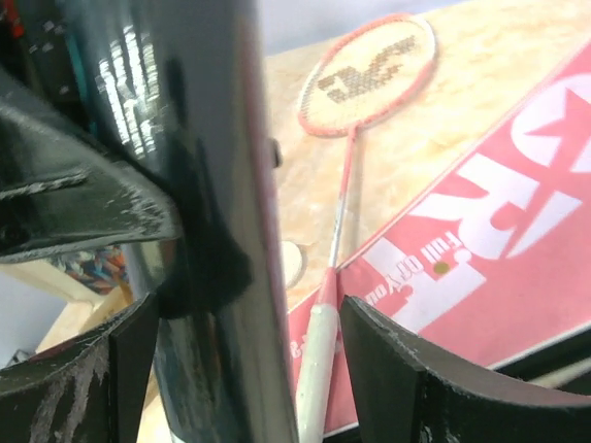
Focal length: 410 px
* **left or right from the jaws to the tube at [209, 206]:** left
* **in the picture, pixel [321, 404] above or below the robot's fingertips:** below
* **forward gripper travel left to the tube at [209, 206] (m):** 0.015
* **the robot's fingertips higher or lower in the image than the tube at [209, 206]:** lower
